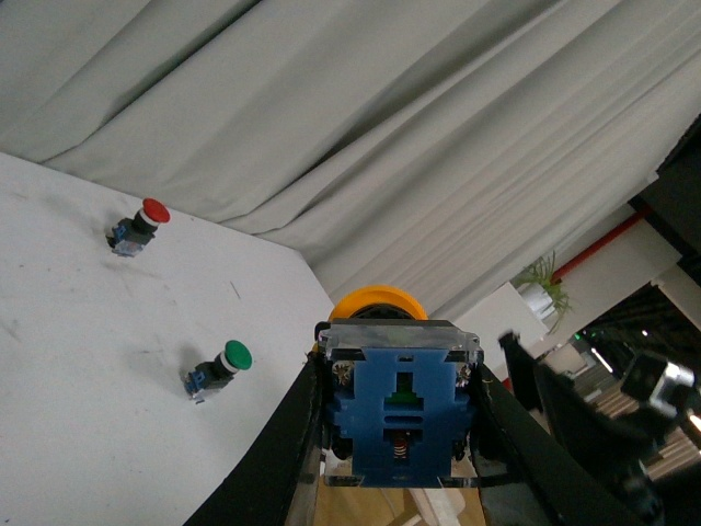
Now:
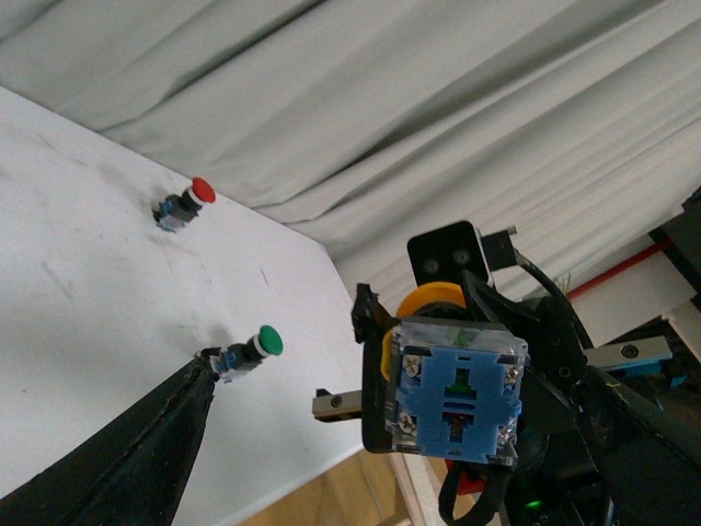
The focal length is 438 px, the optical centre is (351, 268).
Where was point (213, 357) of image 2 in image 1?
[182, 379]
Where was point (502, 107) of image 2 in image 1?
[457, 94]
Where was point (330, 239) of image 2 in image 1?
[304, 244]
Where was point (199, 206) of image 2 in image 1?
[154, 227]
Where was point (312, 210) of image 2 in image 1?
[281, 218]
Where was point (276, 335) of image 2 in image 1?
[243, 349]
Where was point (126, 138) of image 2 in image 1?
[72, 166]
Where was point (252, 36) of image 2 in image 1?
[184, 49]
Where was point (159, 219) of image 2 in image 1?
[114, 245]
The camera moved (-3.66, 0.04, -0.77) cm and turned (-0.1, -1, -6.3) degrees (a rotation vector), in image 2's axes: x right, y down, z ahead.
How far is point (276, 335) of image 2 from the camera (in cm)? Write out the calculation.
Match in image 1: (243, 349)
Lens distortion: small
Without the rotation = (243, 349) rotated by (0.1, 1, 6.3) degrees = (243, 336)
Parallax in x = 243 - 276 = -33 px
Pixels from centre = 243 - 351 = -108 px
Depth = (focal length * move right - pixels from centre * move ahead) / parallax = (438 * (-3.66) - (-108) * (-0.77)) / (-33) = (-1603.08 - 83.16) / (-33) = -1686.24 / (-33) = 51.1 cm
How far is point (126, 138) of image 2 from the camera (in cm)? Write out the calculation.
Match in image 1: (72, 166)
Lens distortion: small
Without the rotation = (72, 166) rotated by (0.1, 1, 6.3) degrees = (95, 137)
Parallax in x = 95 - 126 = -31 px
Pixels from centre = 95 - 351 = -256 px
Depth = (focal length * move right - pixels from centre * move ahead) / parallax = (438 * (-3.66) - (-256) * (-0.77)) / (-31) = (-1603.08 - 197.12) / (-31) = -1800.2 / (-31) = 58.1 cm
